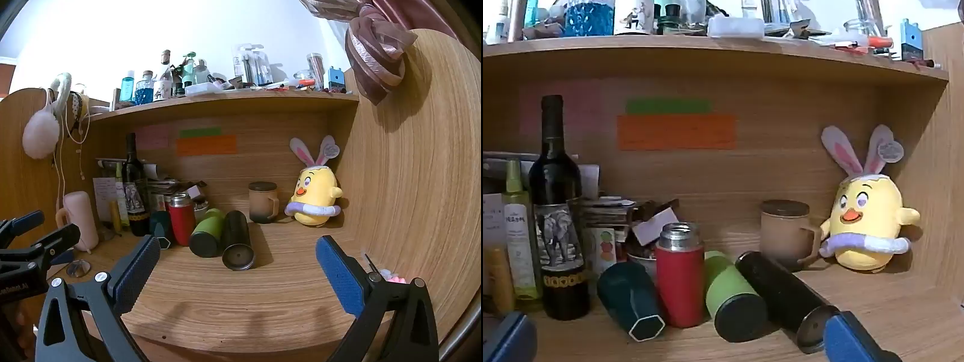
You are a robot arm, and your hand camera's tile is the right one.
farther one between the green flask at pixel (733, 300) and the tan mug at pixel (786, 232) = The tan mug.
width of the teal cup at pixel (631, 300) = 2.6in.
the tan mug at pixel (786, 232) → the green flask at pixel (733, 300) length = 9.2in.
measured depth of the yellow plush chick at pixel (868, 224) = 20.9in.
